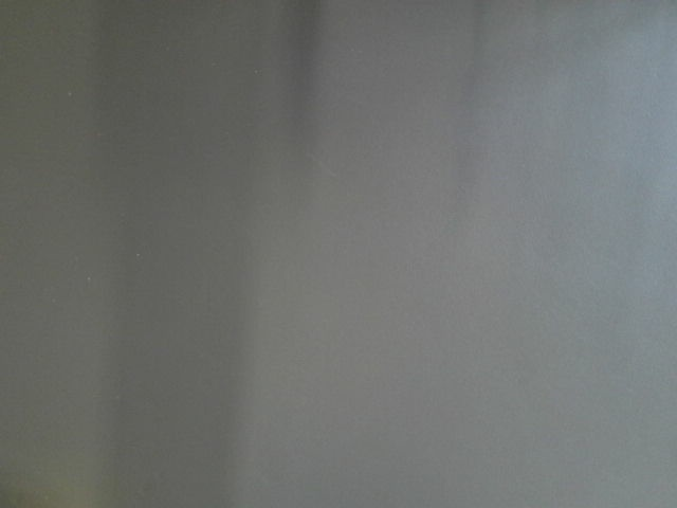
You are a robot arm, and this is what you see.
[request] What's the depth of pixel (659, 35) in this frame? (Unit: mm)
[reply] roughly 316 mm
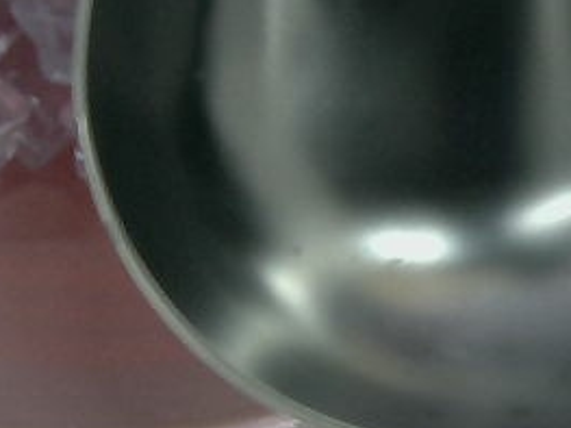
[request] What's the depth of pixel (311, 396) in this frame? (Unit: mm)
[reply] roughly 117 mm
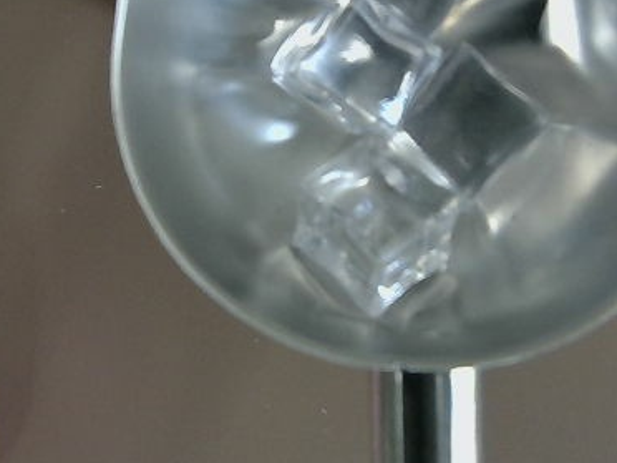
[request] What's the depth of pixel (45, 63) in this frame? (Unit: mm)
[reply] roughly 344 mm
